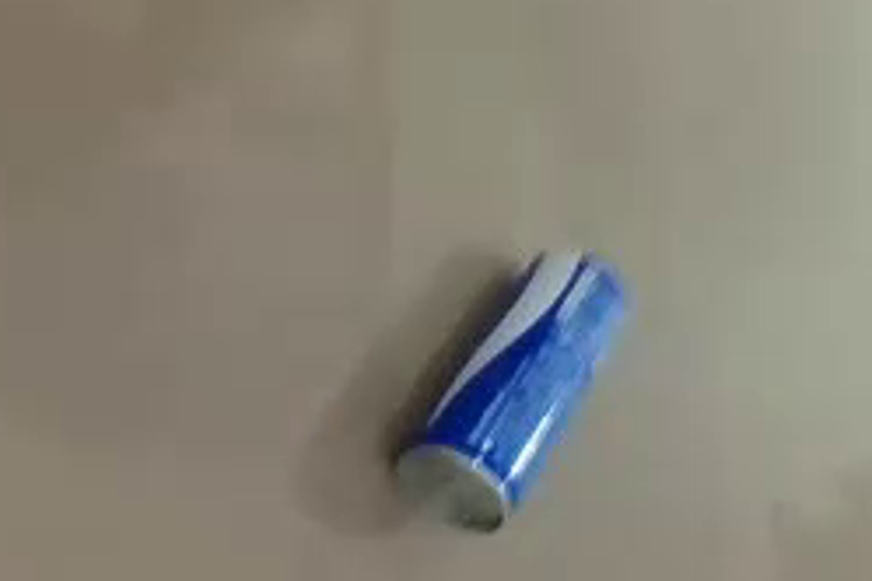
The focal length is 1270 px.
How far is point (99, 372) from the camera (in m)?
0.412
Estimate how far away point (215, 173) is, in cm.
45.6
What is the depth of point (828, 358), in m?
0.889
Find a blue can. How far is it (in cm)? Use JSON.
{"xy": [481, 449], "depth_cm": 49.7}
